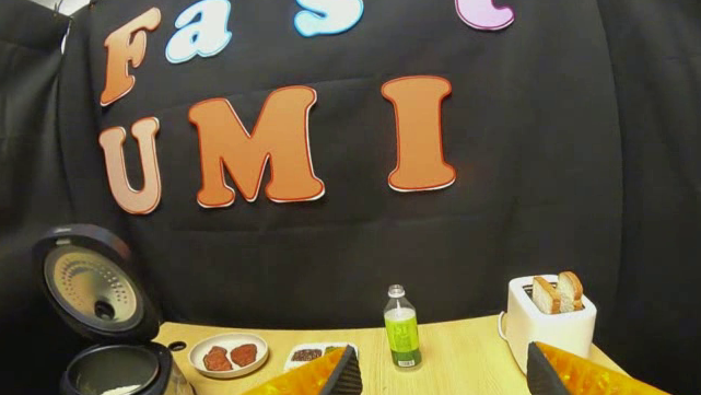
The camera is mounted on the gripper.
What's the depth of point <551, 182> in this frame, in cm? around 78.4 cm
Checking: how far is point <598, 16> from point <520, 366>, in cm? around 107.1 cm
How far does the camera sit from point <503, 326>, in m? around 0.707 m
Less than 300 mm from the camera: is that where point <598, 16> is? no
